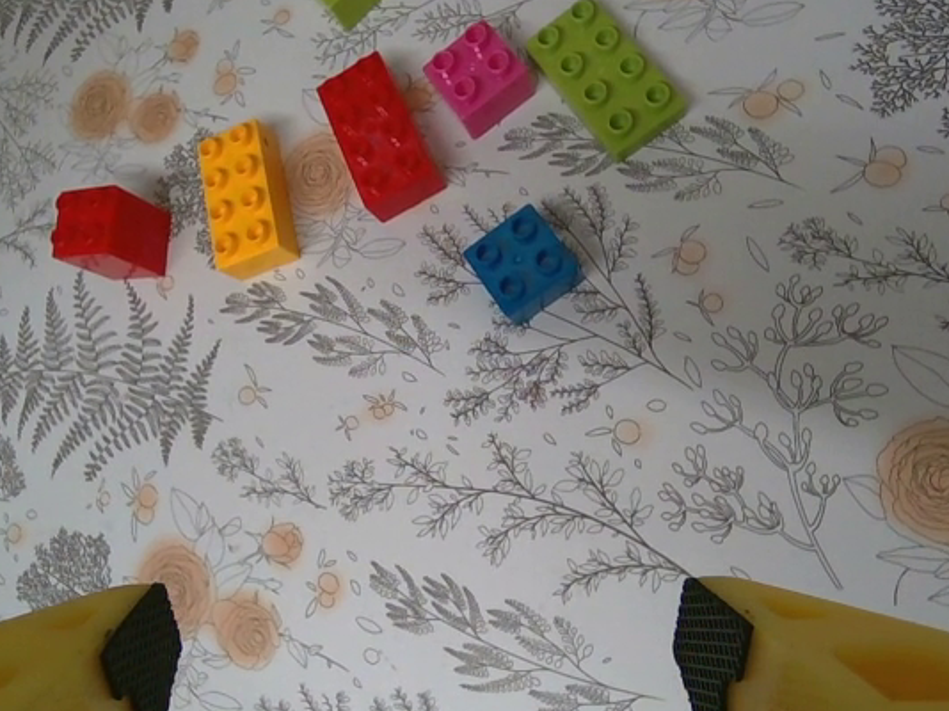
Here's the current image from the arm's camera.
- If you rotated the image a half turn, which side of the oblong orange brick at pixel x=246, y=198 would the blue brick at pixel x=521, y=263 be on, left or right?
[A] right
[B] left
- B
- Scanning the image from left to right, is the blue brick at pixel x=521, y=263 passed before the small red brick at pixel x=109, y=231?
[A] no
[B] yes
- A
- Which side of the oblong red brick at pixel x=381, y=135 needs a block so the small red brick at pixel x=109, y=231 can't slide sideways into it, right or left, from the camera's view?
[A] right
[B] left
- B
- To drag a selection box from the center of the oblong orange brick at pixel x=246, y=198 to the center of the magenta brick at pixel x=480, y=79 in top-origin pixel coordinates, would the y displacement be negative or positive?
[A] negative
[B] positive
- A
